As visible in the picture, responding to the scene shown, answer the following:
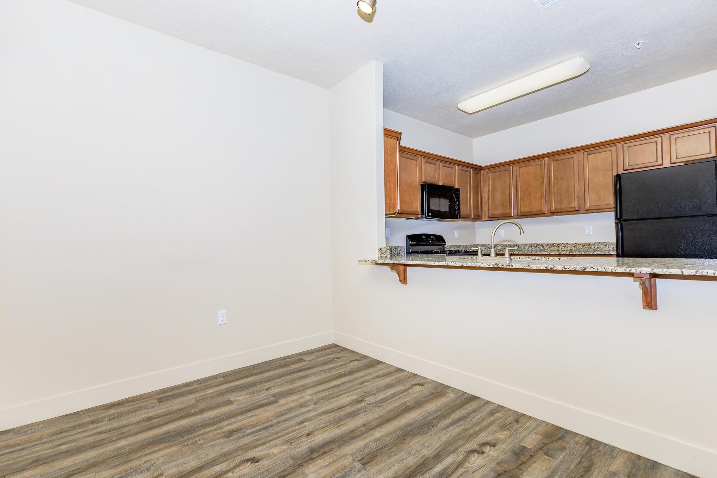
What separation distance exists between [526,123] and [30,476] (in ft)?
18.7

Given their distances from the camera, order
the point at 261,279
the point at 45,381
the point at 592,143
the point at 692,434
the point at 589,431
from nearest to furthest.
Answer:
1. the point at 692,434
2. the point at 589,431
3. the point at 45,381
4. the point at 261,279
5. the point at 592,143

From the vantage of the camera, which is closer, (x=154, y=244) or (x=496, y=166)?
(x=154, y=244)

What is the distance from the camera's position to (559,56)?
2.94m

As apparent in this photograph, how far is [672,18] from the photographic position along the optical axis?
2.44m

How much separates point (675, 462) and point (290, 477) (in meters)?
1.78

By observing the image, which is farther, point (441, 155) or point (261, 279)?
point (441, 155)

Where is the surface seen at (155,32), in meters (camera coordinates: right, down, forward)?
(-1.56, -1.59, 2.58)

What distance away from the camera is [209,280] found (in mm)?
2795

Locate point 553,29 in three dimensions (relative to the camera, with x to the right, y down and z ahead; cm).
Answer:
(149, -160, 256)

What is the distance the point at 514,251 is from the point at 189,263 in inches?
161

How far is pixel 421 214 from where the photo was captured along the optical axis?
12.8ft

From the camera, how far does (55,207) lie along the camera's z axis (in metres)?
2.19

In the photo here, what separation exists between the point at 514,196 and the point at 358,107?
2.62 metres

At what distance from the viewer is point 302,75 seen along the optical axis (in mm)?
3295

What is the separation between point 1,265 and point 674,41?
200 inches

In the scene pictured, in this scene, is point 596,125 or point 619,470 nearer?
point 619,470

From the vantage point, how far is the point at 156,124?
8.44 feet

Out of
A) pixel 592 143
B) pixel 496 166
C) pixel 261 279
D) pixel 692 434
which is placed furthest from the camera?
pixel 496 166

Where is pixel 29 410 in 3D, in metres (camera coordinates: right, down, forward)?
(-2.03, 1.06, 2.06)

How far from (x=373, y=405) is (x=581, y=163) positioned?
365 centimetres

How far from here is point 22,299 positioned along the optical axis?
208 centimetres

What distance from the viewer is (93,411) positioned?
220 centimetres
